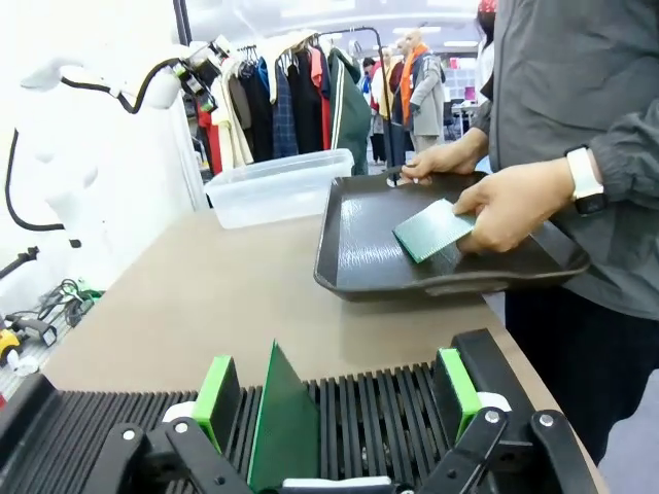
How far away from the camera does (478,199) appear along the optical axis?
0.372m

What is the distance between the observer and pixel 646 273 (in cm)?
30.9

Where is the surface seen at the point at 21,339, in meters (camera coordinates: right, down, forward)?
(-0.799, 0.213, 0.700)

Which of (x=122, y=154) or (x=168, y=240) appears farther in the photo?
(x=122, y=154)

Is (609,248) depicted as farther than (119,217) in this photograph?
No

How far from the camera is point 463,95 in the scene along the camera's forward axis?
7621 millimetres

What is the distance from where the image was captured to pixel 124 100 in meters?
0.818

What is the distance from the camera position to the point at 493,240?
1.141 feet

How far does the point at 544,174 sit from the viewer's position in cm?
31.7

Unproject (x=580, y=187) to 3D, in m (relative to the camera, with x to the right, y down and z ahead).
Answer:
(0.239, -0.066, 0.295)

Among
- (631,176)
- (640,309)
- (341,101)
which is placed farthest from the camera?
(341,101)

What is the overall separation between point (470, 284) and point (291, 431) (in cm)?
20.7

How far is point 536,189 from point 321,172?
0.469 metres

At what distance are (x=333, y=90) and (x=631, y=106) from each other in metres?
1.672

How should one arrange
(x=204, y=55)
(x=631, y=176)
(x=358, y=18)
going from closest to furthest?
(x=631, y=176), (x=204, y=55), (x=358, y=18)

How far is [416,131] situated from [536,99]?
2998 mm

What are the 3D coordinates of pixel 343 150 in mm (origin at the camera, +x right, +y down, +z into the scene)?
(32, -258, 882)

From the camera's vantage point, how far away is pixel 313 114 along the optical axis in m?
1.816

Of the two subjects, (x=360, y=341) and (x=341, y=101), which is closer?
(x=360, y=341)

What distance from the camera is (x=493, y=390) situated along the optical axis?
0.227 metres

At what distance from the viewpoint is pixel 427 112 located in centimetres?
305.5

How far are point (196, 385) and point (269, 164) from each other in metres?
0.672

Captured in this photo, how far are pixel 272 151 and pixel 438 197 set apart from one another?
1.530 meters
